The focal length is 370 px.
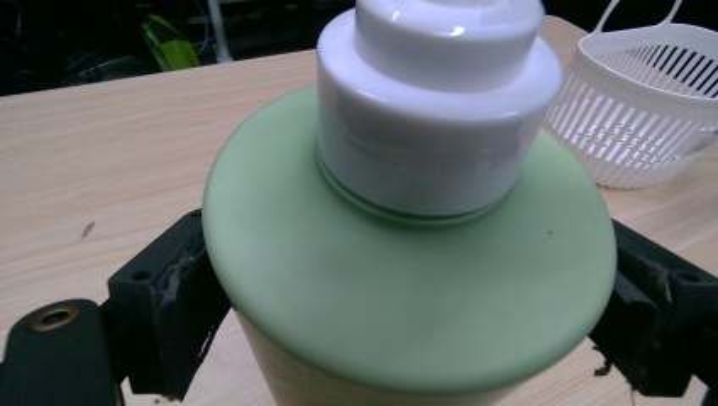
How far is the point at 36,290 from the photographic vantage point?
0.244 meters

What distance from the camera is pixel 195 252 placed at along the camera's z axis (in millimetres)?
71

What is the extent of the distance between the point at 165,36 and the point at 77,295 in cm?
122.3

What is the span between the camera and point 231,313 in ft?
0.791

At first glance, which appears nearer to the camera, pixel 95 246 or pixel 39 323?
pixel 39 323

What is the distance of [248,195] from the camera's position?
0.063 metres

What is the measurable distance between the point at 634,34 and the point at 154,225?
460mm

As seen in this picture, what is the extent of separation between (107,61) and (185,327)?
1.979 m

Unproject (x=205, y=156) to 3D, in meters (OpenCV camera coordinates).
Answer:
(-0.143, -0.044, 0.340)

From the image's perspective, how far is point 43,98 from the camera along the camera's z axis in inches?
15.21

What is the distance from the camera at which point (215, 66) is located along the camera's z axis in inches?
17.62

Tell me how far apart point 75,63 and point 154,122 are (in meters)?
1.654

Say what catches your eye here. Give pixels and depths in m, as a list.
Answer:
- green bottle (407,254): 0.056 m
- basket (644,109): 0.279 m

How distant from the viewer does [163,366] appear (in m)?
0.064

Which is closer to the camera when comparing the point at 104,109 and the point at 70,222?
the point at 70,222

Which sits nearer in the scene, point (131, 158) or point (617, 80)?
point (617, 80)

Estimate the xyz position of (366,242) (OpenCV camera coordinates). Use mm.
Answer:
(1, 6, 57)

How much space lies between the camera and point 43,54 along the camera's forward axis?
1486 millimetres
